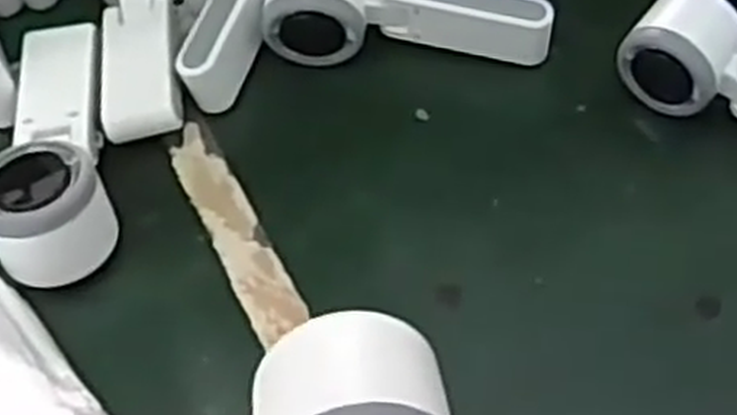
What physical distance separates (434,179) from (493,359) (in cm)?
11.2

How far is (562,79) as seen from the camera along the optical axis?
1.946 feet

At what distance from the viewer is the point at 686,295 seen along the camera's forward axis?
0.514 m

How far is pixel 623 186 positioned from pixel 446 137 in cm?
10.5

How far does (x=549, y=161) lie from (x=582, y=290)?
0.082m

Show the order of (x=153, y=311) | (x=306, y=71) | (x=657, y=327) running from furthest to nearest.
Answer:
(x=306, y=71) → (x=153, y=311) → (x=657, y=327)

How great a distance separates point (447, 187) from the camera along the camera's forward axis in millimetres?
567

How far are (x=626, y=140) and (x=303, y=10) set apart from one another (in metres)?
0.197

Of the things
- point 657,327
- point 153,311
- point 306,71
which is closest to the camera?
point 657,327

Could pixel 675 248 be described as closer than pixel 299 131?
Yes

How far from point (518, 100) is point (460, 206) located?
0.078m

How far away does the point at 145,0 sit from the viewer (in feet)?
2.066

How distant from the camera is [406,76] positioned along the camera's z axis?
0.608 meters

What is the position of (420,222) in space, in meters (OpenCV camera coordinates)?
(0.029, 0.008, 0.557)

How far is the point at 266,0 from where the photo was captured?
595 millimetres

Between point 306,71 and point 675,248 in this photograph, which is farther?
point 306,71

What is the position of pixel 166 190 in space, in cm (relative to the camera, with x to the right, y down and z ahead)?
(-10.9, -1.0, 57.9)

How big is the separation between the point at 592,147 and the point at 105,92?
273mm

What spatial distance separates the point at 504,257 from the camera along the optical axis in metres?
0.537

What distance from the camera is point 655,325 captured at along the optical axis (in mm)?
507

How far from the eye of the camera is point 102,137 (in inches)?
22.63

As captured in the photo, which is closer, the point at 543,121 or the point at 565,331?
the point at 565,331

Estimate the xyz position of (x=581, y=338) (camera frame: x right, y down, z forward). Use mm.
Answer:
(107, 66, 509)
